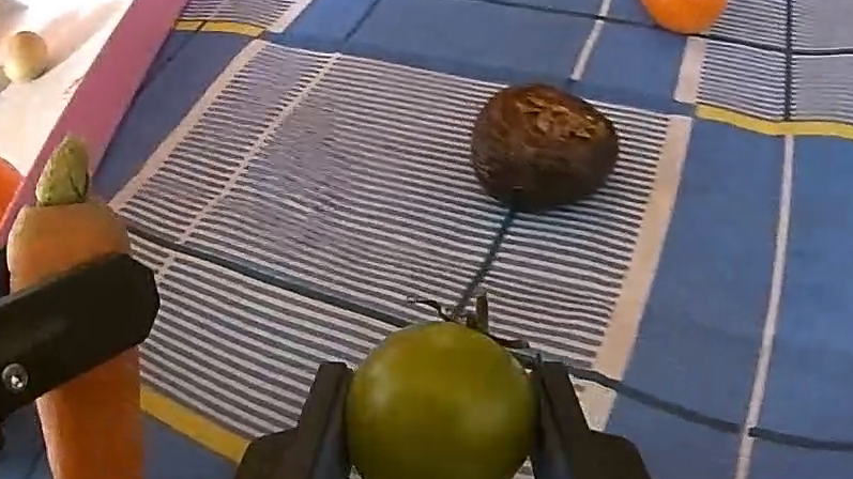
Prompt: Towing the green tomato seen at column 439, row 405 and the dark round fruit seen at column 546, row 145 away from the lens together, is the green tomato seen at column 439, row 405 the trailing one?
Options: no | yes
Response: yes

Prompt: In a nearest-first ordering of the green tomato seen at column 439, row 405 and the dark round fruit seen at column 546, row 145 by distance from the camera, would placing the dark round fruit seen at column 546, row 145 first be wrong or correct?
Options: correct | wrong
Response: wrong

